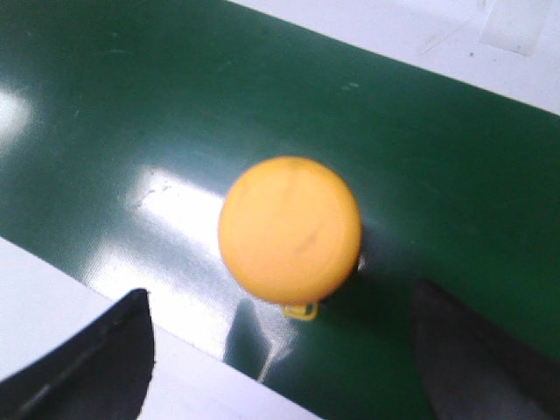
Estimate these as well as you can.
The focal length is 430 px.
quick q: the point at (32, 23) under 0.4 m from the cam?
yes
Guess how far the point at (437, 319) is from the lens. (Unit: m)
About 0.097 m.
